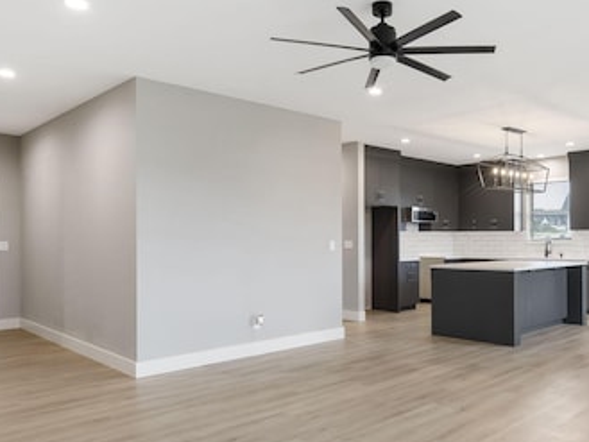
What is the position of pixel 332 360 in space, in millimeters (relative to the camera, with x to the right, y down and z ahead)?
(403, 1434, 5563)

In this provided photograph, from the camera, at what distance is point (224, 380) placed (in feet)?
16.2

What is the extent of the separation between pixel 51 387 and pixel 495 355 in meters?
4.19

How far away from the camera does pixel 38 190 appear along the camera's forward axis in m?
7.74

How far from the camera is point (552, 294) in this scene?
6.97m

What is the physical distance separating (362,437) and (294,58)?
3004mm

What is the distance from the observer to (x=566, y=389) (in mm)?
4160

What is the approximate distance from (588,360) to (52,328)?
6.25m

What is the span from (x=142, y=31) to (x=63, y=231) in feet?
11.3

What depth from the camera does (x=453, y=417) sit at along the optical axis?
362 cm

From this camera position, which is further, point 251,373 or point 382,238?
point 382,238

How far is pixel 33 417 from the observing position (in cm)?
415

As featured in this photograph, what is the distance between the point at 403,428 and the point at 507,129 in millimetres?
5012

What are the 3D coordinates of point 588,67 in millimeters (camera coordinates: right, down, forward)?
(2549, -1340, 4501)

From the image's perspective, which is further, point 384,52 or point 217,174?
point 217,174

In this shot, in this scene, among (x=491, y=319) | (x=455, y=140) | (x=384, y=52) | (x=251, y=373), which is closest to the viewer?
(x=384, y=52)

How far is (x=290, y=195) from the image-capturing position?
6410 mm

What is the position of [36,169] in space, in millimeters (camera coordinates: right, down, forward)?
(-3284, -654, 7830)

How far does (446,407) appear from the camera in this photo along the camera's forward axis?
3859 millimetres

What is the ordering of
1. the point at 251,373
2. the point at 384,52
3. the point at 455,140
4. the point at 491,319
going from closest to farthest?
the point at 384,52 < the point at 251,373 < the point at 491,319 < the point at 455,140

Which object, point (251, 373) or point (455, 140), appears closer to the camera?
point (251, 373)

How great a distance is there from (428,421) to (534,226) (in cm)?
727

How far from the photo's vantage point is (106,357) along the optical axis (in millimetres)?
5737
